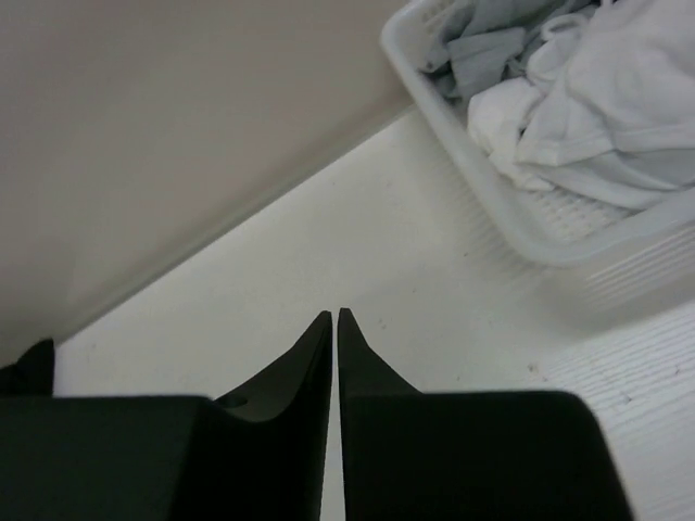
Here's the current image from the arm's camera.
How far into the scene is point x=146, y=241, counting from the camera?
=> 24.2 inches
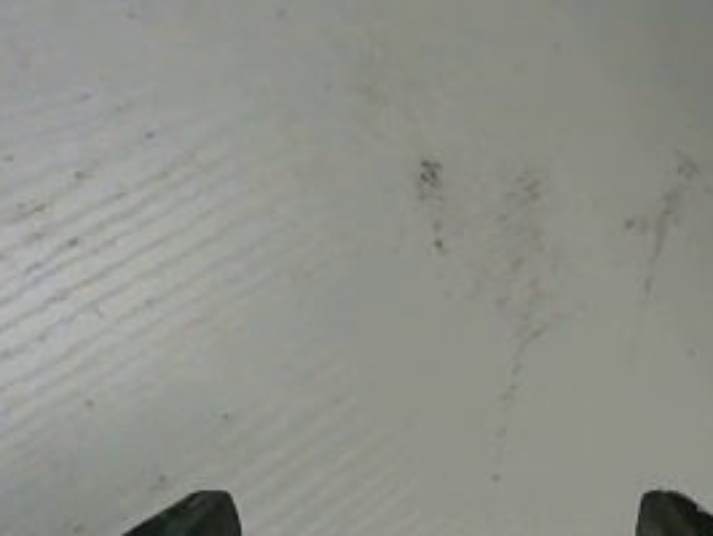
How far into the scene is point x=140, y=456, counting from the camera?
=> 8.2 inches
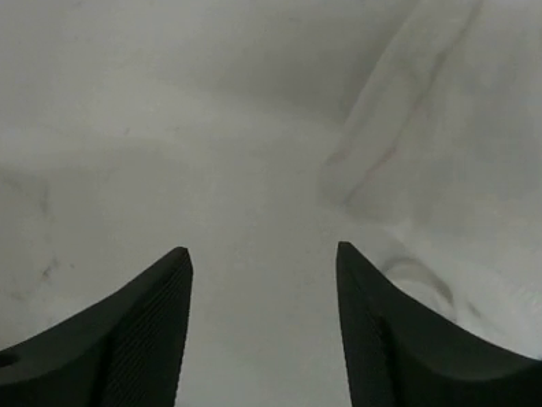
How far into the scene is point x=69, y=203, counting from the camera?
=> 11.9 inches
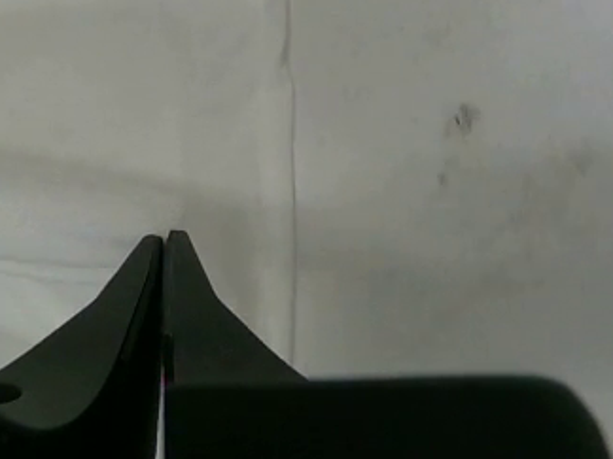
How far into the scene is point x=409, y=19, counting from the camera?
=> 8.7 inches
